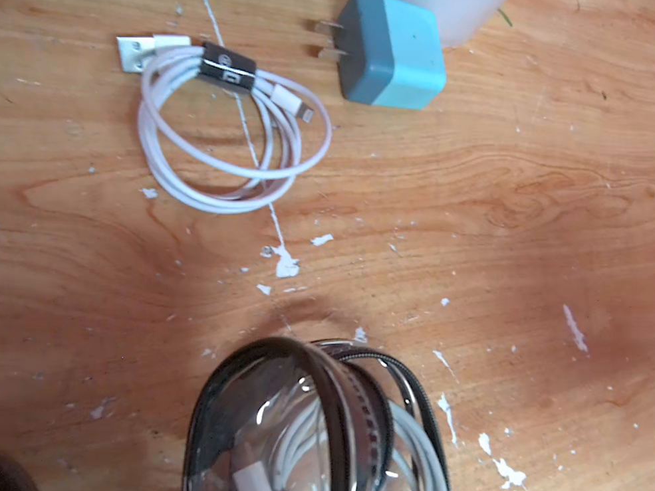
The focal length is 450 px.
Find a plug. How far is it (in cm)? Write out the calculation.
Location: (389, 54)
Opposite edges: (333, 43), (443, 56)
Apparent span = sqrt((443 - 333)^2 + (56 - 43)^2) = 111 px
Actual span: about 5.2 cm
Distance = focal length * actual span / apparent span = 450 * 5.2 / 111 = 21.1 cm
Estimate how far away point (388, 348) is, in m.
0.197
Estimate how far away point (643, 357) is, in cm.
27.2
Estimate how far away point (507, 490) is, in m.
0.210
